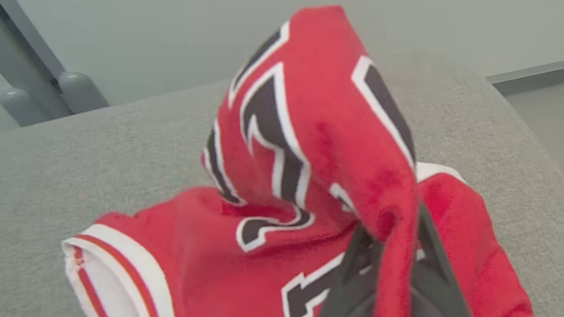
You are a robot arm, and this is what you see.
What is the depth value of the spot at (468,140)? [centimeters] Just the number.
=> 24.8
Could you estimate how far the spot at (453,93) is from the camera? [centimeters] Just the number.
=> 28.0
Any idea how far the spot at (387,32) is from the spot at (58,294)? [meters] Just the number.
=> 0.508
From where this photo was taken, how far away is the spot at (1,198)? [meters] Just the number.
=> 0.316
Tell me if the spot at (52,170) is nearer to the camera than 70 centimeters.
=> yes
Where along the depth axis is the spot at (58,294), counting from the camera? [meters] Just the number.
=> 0.244
